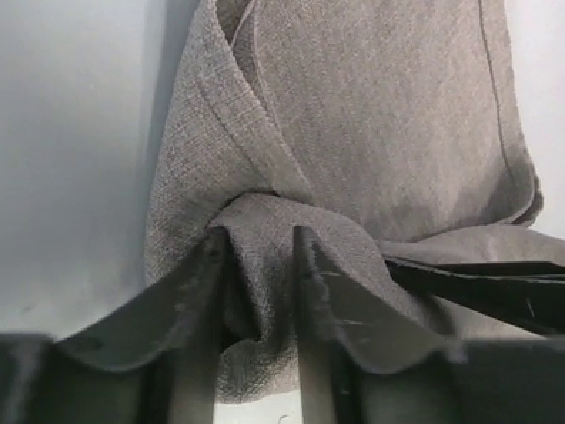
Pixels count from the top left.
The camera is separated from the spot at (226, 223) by 13.5 cm.
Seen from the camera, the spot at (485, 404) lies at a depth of 3.5 cm.
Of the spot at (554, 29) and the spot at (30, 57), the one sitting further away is the spot at (554, 29).
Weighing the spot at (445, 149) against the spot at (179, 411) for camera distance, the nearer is the spot at (179, 411).
